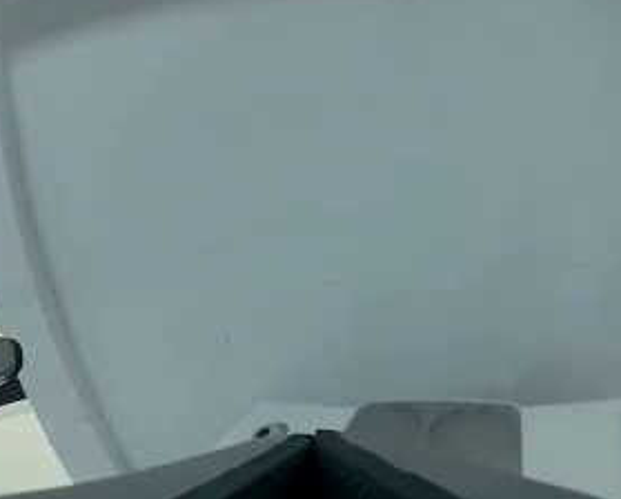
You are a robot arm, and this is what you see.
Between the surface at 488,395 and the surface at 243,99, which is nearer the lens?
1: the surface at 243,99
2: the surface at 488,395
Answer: 1
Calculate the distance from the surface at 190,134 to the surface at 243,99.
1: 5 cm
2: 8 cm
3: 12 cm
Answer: 3
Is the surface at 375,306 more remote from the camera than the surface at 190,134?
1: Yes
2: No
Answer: 1
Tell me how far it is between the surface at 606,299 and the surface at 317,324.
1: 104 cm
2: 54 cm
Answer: 2
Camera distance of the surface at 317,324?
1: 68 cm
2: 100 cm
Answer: 1
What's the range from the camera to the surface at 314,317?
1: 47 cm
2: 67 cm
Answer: 2
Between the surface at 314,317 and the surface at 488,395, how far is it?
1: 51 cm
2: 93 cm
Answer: 1
